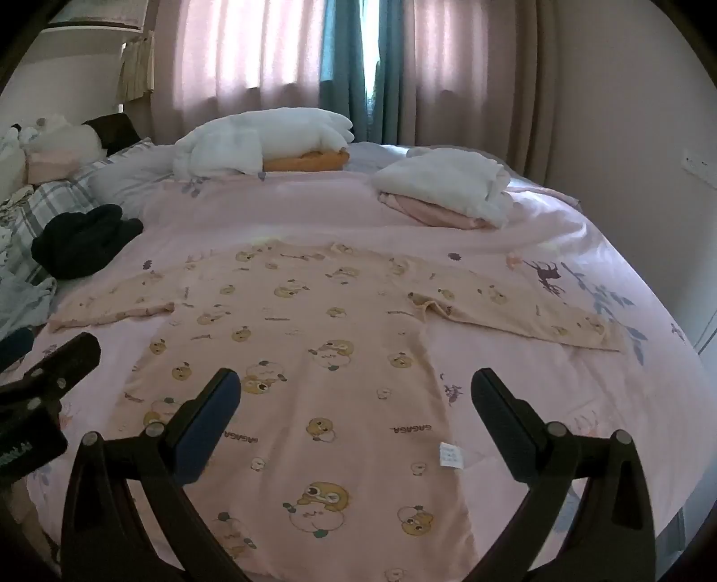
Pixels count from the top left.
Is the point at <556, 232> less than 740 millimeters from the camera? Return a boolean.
true
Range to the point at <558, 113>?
926 millimeters from the camera.
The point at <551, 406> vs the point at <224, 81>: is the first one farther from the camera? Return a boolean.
false
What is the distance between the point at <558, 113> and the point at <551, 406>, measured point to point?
About 1523 millimeters, straight-line.
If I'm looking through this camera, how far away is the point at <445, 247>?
The point at <445, 247> sits about 460 millimeters away.
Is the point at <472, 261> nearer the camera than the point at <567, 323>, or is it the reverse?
The point at <567, 323> is in front.
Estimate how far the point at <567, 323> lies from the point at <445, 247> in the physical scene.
The distance is about 242 millimeters.
